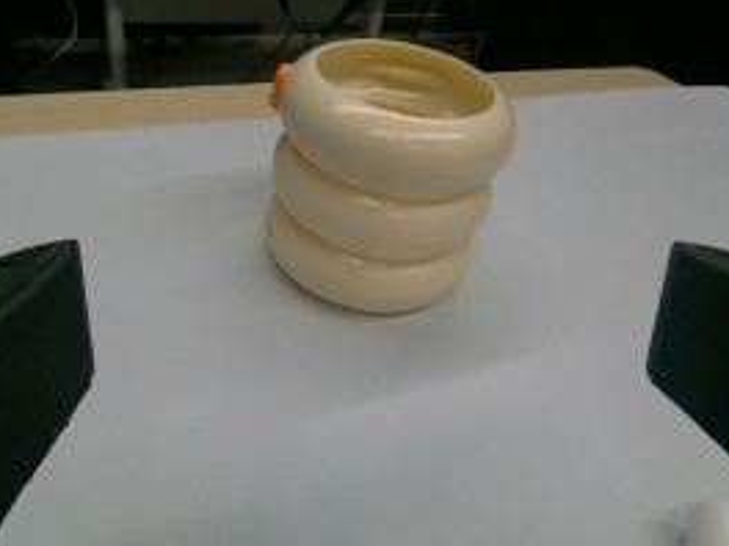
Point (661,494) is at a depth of 24.0 centimeters.
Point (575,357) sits 28.9 centimeters from the camera.
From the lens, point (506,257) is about 33.8 centimeters away.
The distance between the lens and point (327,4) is 127.4 centimeters.
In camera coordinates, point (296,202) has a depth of 25.7 centimeters.
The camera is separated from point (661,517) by 23.2 centimeters.
